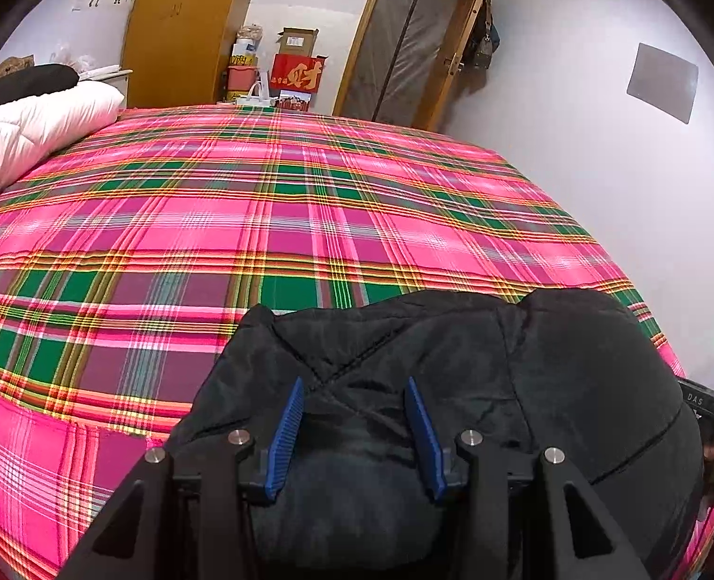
> In this image, which is closer: the surface at (x=333, y=211) or the surface at (x=218, y=154)?
The surface at (x=333, y=211).
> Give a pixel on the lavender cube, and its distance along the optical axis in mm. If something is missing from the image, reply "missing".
missing
